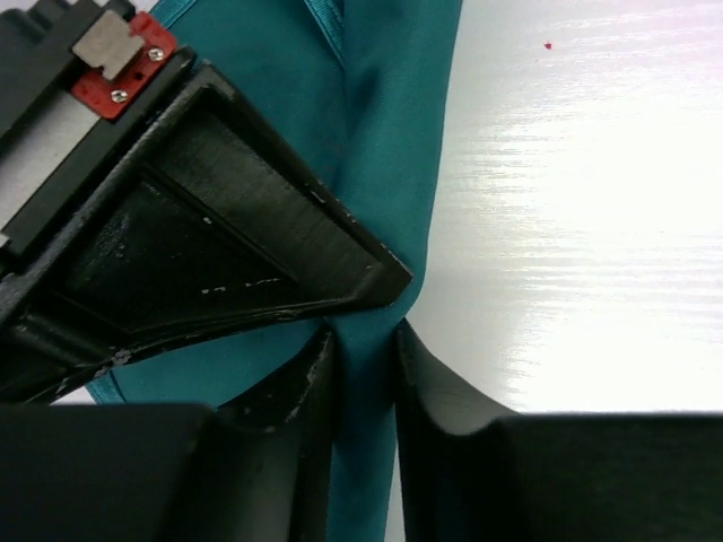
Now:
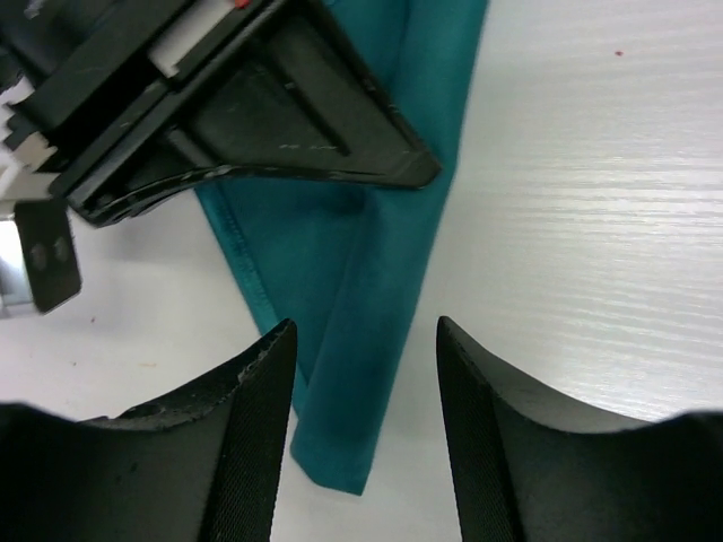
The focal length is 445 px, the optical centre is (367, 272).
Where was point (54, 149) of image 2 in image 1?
out of view
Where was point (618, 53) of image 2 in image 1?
[547, 46]
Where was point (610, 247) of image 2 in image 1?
[548, 285]
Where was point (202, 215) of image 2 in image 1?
hidden
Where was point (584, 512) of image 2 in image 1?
on the gripper
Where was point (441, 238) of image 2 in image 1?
hidden
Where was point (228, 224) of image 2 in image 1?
hidden
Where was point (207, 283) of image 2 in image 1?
hidden
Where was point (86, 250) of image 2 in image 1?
out of view
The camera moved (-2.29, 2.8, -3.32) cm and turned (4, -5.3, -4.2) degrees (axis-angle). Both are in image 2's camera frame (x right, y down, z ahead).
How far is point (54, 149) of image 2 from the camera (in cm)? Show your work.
In image 1: out of view, so can't triangulate
Estimated depth ~ 11.9 cm
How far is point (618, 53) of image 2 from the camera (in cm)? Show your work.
In image 1: (547, 46)
Lens distortion: small
Corrected for the turn = (547, 46) rotated by (-4, 5.3, 4.2) degrees = (606, 90)
Parallax in y = 90 - 53 = 37 px
Pixels from centre = 90 - 272 = -182 px
Depth = (focal length * move down - pixels from centre * move ahead) / parallax = (445 * 2.8 - (-182) * (-3.32)) / 37 = (1246 - 604.24) / 37 = 641.76 / 37 = 17.3 cm
